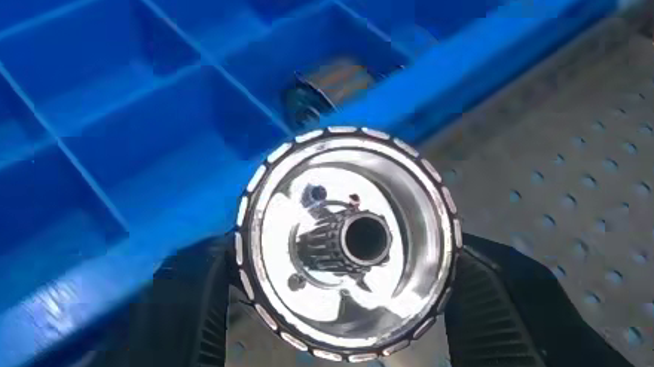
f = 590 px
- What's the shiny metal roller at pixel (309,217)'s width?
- about 3.5 centimeters
